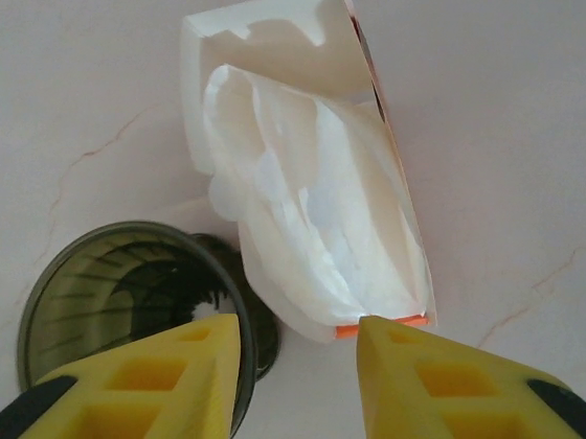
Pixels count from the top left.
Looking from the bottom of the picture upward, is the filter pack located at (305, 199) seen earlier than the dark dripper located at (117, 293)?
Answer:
No.
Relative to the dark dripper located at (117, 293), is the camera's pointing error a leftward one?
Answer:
No.
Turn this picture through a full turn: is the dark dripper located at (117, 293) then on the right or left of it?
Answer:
Left.
